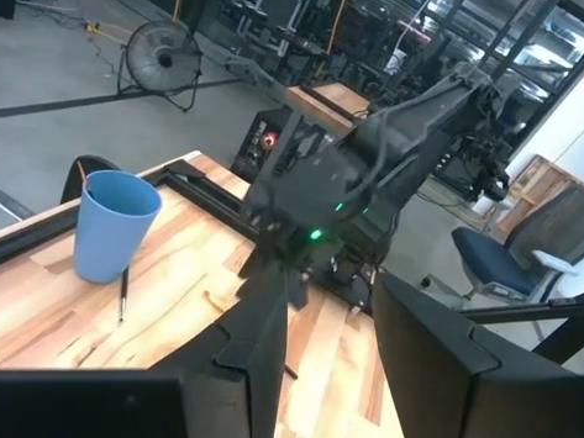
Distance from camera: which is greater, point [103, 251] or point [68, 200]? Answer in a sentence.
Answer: Point [68, 200] is deeper.
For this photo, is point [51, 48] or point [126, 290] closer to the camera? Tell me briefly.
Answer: Looks like point [126, 290].
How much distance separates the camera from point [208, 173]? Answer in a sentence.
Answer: The depth is 852 mm.
